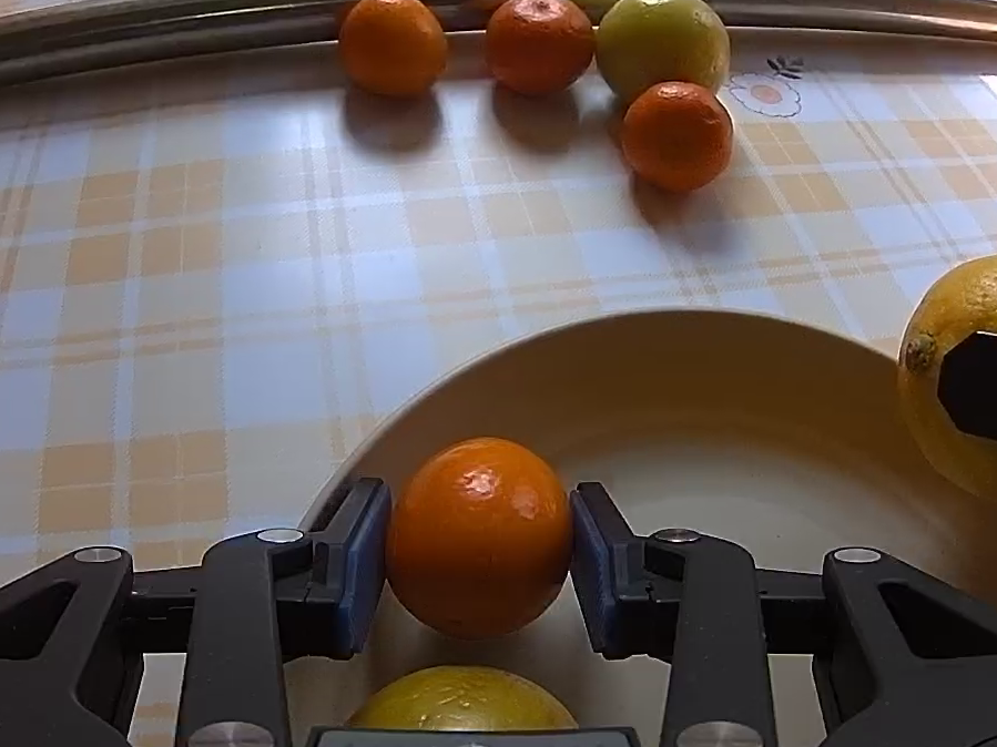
Side to side, the width of the smaller orange @ (678, 125) is about 37 mm.
The vector from the smaller orange @ (678, 125) to the green-yellow fruit @ (659, 36) has a length of 38 mm.
Given the green-yellow fruit @ (659, 36) and the yellow-green fruit @ (449, 696), the farther one from the lens is the green-yellow fruit.
